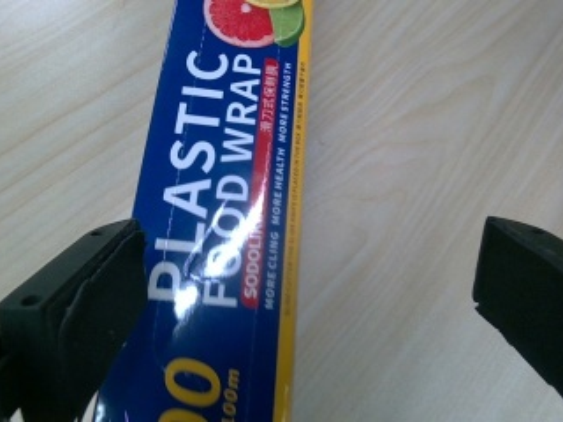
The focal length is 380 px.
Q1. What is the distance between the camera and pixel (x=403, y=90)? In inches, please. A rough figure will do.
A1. roughly 8in

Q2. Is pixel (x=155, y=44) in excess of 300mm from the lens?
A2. no

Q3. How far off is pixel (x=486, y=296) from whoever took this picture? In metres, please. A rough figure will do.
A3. roughly 0.09m

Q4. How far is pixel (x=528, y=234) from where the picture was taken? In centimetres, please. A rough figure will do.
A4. roughly 8cm

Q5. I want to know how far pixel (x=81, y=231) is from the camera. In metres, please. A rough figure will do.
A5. roughly 0.16m

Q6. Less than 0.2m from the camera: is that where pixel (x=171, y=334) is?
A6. yes

